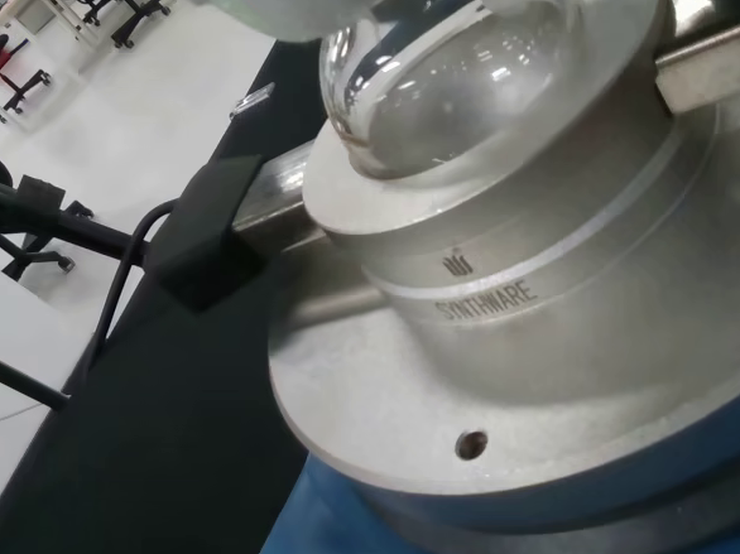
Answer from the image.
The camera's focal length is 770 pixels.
> depth of the spot at pixel <138, 198>
(Unit: cm) Just the number.
303
> depth of the bulb at <461, 66>
(Unit: cm) Just the number.
13
> depth of the spot at pixel <649, 300>
(Unit: cm) Just the number.
12
> depth of the spot at pixel <503, 242>
(Unit: cm) Just the number.
13
> depth of the spot at pixel <648, 169>
(Unit: cm) Just the number.
13
> depth of the spot at pixel <177, 149>
(Unit: cm) Just the number.
315
> Can you tell how far the spot at pixel <37, 539> is from the camera (cm)? Just the number.
38
